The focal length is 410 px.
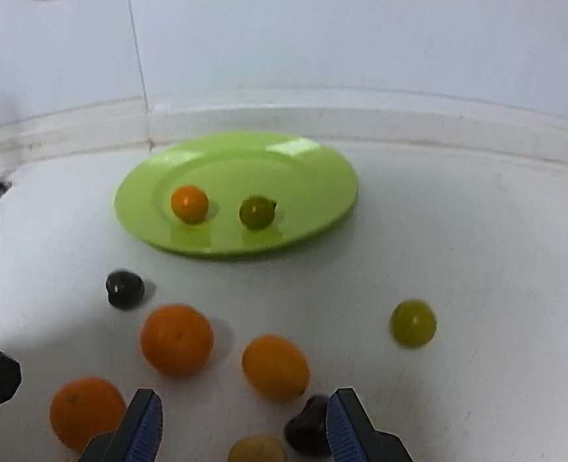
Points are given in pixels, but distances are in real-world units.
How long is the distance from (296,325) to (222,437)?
0.284 ft

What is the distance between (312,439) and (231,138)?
34.9 cm

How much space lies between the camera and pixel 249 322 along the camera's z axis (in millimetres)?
251

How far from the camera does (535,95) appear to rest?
0.444 m

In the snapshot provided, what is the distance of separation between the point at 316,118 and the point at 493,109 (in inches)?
9.11

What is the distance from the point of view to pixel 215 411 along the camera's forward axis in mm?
198

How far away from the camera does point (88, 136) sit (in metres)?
0.486

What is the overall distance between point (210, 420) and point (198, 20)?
0.414 meters

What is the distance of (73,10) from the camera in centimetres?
39.9

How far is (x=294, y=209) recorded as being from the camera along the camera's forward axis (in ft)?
1.130

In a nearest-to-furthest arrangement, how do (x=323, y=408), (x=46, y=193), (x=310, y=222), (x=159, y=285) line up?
(x=323, y=408) → (x=159, y=285) → (x=310, y=222) → (x=46, y=193)

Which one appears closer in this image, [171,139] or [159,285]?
[159,285]

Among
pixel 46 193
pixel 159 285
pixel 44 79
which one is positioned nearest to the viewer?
pixel 159 285

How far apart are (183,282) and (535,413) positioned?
9.81 inches

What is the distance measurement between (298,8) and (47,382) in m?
0.430

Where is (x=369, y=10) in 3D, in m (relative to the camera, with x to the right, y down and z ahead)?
(0.100, -0.251, 0.408)

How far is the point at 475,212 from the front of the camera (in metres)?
0.360

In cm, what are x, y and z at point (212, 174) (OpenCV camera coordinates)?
(-7.1, -5.8, 40.6)

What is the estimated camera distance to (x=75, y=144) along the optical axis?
49.1cm

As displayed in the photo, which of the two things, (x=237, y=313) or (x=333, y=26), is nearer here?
(x=237, y=313)

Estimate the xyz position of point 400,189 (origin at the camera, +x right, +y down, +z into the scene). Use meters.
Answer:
(0.115, -0.042, 0.390)

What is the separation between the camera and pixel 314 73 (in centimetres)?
45.6

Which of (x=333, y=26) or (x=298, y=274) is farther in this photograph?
(x=333, y=26)
